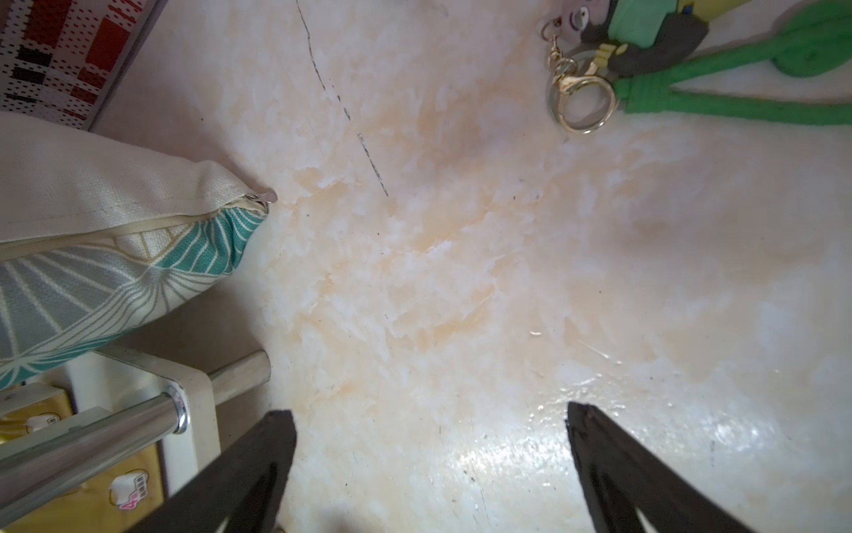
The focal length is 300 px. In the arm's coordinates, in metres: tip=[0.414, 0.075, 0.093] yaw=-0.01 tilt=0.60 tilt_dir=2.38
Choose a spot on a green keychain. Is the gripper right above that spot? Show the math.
Green keychain: at (640, 91)
Going straight down, the gripper lands at: (495, 349)
Error right in the picture: about 0.061 m
Error up in the picture: about 0.114 m
Picture right, in the arm's axes = (cos(yaw), sin(yaw)) = (cos(-0.01), sin(-0.01)) = (1.000, -0.010)
Picture up, in the arm's axes = (-sin(yaw), cos(yaw)) = (0.010, 1.000)
Move = error right * picture right + error up * picture up = 0.061 * (1.000, -0.010) + 0.114 * (0.010, 1.000) = (0.062, 0.113) m
New position = tip + move = (0.414, 0.075) + (0.062, 0.113) = (0.476, 0.188) m
Length of the move = sqrt(0.062^2 + 0.113^2) = 0.129 m
Lined up (within 0.02 m)? 0.129 >= 0.02, so no
